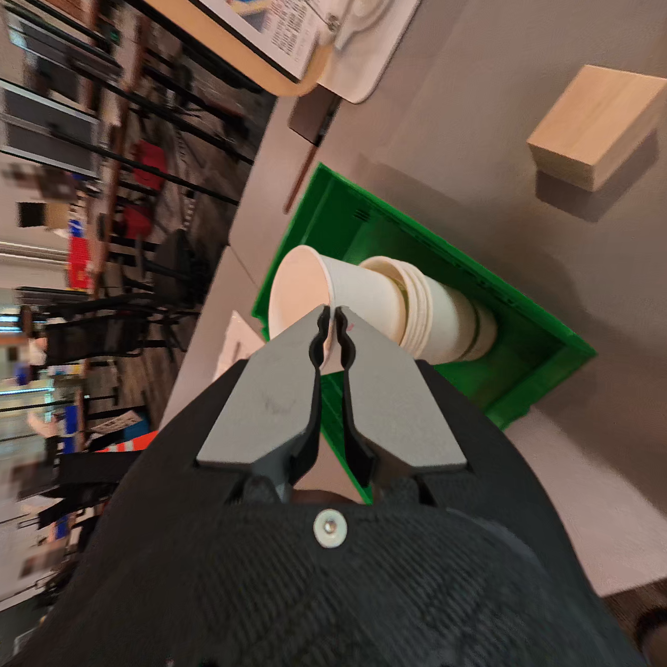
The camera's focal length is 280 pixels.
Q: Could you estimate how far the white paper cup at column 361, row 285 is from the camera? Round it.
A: Approximately 16 centimetres.
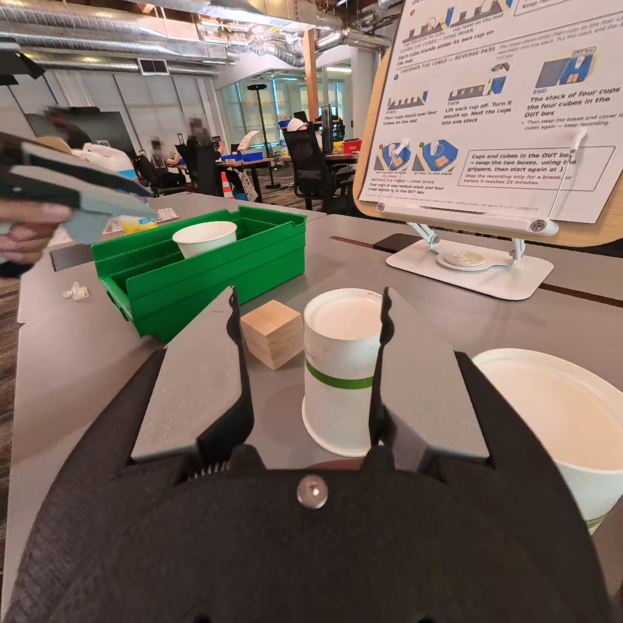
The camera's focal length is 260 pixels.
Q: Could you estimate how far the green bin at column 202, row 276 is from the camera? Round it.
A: Approximately 34 centimetres.
